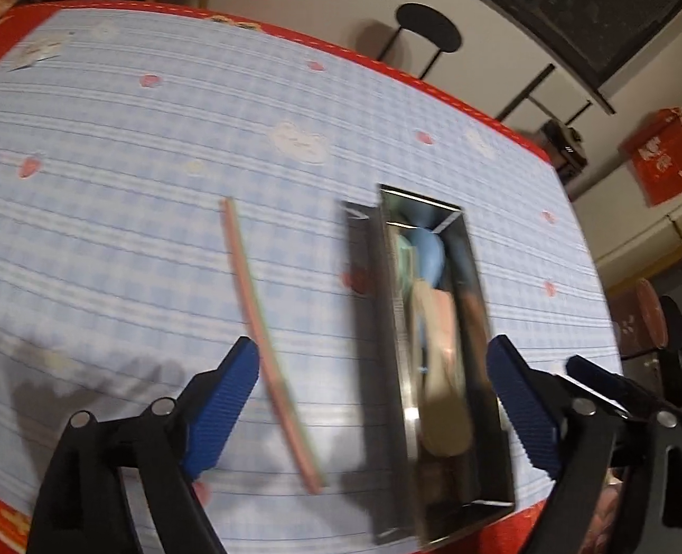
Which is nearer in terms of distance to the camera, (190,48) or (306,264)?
(306,264)

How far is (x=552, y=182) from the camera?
550mm

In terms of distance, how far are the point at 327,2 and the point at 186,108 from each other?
3.286ft

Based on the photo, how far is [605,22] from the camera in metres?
0.766

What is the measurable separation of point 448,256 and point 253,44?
0.381 meters

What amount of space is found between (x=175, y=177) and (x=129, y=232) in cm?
6.2

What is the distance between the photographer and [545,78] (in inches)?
41.17

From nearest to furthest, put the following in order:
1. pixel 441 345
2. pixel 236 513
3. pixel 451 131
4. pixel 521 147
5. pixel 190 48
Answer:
1. pixel 236 513
2. pixel 441 345
3. pixel 190 48
4. pixel 451 131
5. pixel 521 147

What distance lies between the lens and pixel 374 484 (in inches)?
7.90

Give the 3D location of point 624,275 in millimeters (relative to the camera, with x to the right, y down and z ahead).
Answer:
(1688, 24, 1409)

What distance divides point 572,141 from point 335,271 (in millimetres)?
1333

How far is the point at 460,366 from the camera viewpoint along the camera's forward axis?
262 mm

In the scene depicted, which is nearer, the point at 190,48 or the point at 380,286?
the point at 380,286

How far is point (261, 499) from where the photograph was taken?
6.67 inches

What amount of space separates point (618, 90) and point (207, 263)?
1909mm

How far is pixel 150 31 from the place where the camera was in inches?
11.50

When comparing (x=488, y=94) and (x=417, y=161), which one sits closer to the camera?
(x=417, y=161)

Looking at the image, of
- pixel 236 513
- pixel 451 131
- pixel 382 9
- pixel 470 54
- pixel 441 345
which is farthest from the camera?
pixel 470 54

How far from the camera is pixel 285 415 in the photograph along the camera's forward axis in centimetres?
19.7

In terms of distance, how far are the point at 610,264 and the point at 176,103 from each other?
194.8cm

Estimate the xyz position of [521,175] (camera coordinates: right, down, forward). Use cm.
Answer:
(31.7, -17.8, 49.0)

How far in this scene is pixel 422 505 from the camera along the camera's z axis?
168 mm

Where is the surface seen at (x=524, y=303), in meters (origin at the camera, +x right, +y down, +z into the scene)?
(0.218, 0.035, 0.344)
